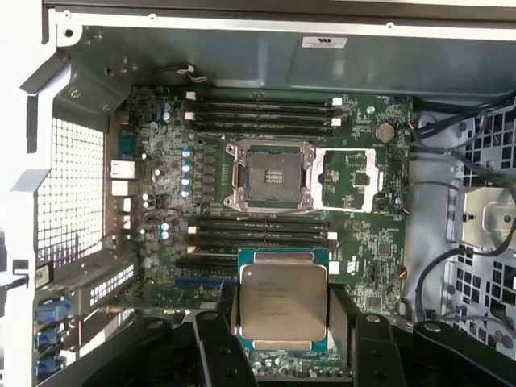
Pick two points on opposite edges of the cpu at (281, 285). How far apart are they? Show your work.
Real span ~ 4.9 cm
Edge pixels: (280, 349), (282, 250)
Apparent span = sqrt((282 - 280)**2 + (349 - 250)**2) = 99 px
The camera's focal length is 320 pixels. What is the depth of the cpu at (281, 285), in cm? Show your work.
Distance = focal length * real span / apparent span = 320 * 4.9 / 99 = 15.8 cm
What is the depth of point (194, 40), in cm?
23.0
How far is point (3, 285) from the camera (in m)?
0.19
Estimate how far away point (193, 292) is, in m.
0.31
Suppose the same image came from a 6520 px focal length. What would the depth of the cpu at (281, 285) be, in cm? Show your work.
Distance = focal length * real span / apparent span = 6520 * 4.9 / 99 = 322.7 cm
